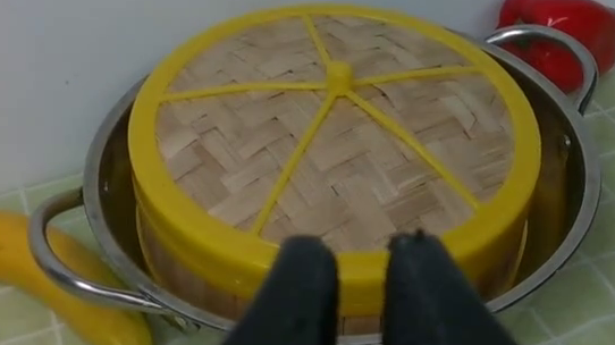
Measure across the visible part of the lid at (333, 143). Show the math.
Real size ≈ 21.2 cm
Edges: (129, 143), (538, 143)
Size in pixels = 538 - 129 = 409 px
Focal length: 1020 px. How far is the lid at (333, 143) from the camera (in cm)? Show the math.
Depth = focal length × real size / size in pixels = 1020 × 21.2 / 409 = 52.9 cm
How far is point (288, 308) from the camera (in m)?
0.095
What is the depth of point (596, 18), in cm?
70.4
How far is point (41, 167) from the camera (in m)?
0.632
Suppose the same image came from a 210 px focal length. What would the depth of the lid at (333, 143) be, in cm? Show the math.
Depth = focal length × real size / size in pixels = 210 × 21.2 / 409 = 10.9 cm
